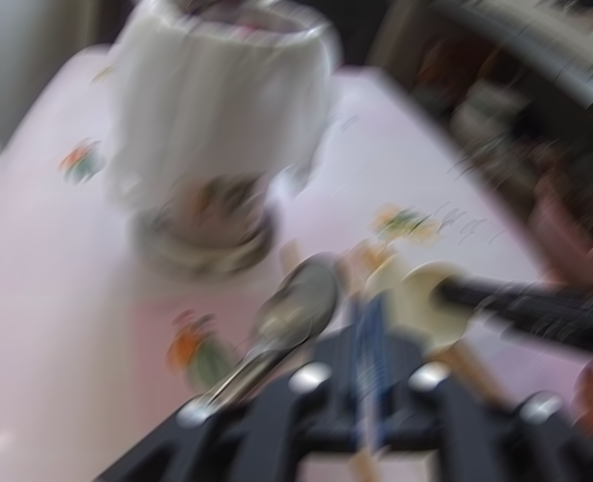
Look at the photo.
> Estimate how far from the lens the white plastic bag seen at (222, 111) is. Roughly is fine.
roughly 15 cm
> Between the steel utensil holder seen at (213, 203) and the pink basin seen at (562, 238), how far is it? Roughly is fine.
roughly 60 cm
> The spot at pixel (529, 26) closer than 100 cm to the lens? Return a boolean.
true
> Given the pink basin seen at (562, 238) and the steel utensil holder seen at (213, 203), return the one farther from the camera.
the pink basin
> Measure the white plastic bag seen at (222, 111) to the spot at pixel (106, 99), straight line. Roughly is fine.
roughly 31 cm
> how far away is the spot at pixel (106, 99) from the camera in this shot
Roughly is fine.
roughly 36 cm
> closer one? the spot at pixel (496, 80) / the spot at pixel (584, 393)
the spot at pixel (584, 393)
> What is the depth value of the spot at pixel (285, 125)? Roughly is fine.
roughly 17 cm
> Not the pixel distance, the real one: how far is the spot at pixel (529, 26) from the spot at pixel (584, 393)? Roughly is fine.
roughly 59 cm
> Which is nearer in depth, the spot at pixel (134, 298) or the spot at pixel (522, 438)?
the spot at pixel (522, 438)
